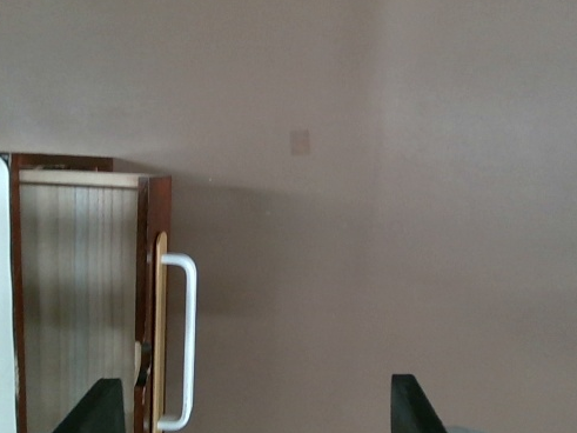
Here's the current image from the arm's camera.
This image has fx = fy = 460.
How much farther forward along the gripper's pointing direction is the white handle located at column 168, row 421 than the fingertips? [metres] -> 0.251
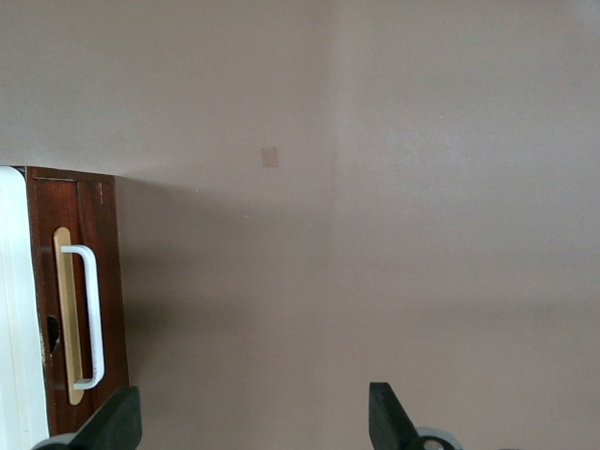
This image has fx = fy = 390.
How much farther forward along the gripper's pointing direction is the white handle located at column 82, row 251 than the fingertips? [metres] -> 0.273
